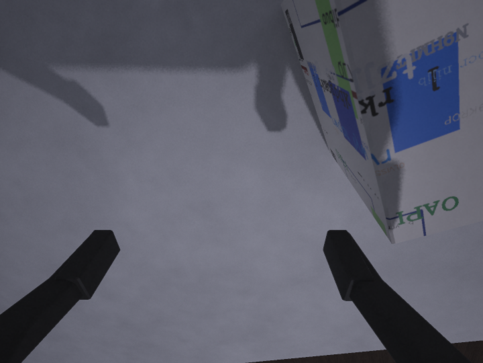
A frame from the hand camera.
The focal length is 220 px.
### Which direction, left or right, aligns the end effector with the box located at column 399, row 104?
right

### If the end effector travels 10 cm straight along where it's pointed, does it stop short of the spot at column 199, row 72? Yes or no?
no

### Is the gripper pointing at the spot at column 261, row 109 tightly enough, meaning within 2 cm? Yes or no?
no

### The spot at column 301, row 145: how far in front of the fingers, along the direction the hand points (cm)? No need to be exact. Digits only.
6

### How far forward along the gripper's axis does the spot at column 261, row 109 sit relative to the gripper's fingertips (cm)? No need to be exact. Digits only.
6

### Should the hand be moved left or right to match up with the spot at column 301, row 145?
right

